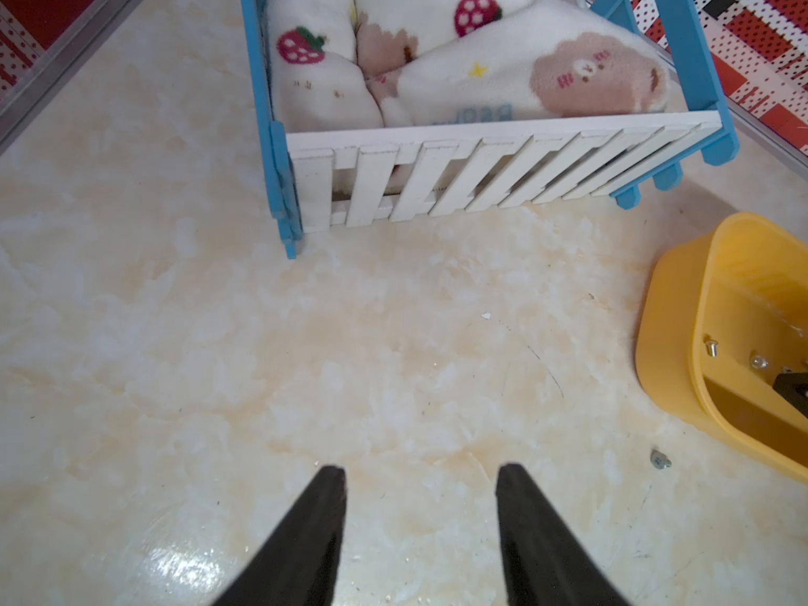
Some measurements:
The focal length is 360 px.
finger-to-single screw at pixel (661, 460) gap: 11.6 inches
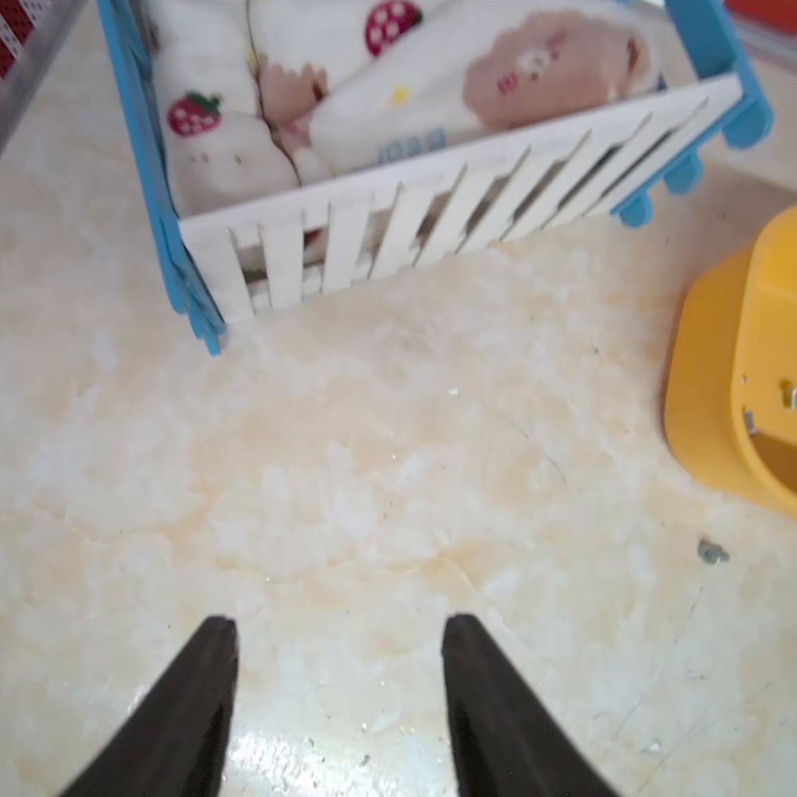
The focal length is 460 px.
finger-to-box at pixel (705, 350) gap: 11.0 inches
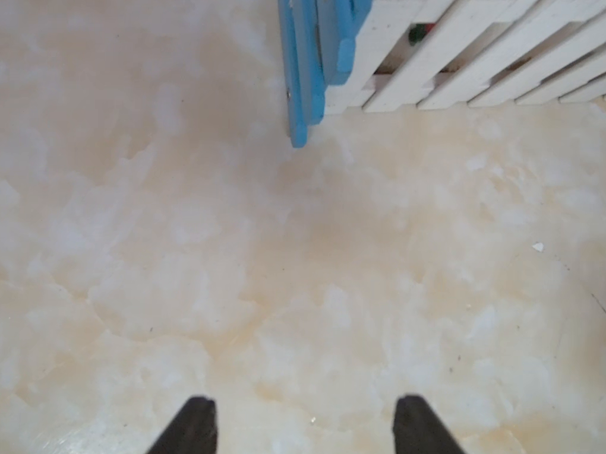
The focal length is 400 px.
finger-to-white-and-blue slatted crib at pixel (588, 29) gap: 6.7 inches
